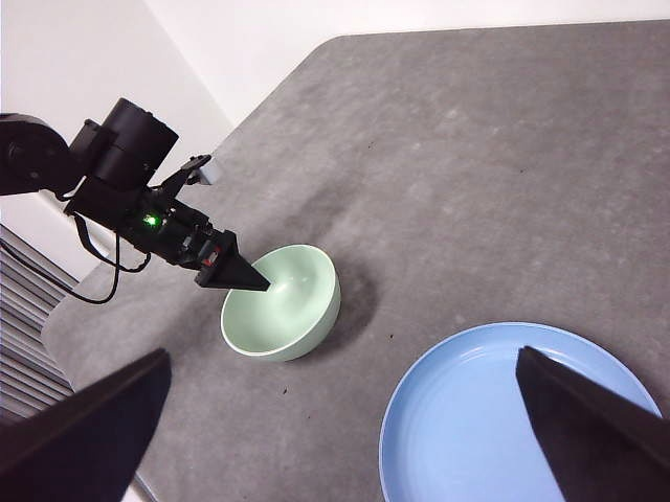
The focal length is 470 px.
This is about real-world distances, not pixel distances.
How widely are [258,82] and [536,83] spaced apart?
825 mm

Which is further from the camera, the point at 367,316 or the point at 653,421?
the point at 367,316

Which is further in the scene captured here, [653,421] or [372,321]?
[372,321]

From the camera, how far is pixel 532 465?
34.6 cm

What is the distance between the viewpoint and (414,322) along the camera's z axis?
0.464 meters

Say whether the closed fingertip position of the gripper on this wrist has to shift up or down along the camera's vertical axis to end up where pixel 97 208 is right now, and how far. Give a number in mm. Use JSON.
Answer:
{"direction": "up", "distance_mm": 66}

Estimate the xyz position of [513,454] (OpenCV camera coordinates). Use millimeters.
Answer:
(127, 154, 355)

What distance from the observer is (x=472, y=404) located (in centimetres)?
38.7

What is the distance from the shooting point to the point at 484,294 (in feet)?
1.487

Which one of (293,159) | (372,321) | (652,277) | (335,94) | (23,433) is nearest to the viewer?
(23,433)

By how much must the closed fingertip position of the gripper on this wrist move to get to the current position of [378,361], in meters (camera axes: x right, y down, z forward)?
(0.033, 0.078, 0.329)

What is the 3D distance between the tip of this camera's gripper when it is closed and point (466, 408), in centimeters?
29.9

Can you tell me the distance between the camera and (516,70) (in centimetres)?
65.7

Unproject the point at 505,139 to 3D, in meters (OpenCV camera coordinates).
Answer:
(0.198, -0.135, 0.580)

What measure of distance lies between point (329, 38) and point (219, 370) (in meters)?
0.750

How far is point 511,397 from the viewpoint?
1.250ft

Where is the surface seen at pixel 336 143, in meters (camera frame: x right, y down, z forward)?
(-0.011, -0.163, 0.725)

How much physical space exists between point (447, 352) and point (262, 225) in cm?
35.3

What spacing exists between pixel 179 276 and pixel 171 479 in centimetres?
28.5

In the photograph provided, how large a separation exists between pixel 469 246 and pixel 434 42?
1.515 feet

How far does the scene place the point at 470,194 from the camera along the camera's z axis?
0.544m

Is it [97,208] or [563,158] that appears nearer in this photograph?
[97,208]

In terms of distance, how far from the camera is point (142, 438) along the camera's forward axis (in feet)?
0.357

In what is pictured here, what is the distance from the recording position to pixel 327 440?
0.422 meters

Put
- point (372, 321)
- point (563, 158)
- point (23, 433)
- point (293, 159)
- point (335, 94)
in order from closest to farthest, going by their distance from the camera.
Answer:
1. point (23, 433)
2. point (372, 321)
3. point (563, 158)
4. point (293, 159)
5. point (335, 94)

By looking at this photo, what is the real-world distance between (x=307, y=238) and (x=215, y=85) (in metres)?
0.963

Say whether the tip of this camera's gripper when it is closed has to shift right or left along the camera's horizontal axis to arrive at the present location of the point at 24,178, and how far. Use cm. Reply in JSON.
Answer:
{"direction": "left", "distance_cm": 24.5}
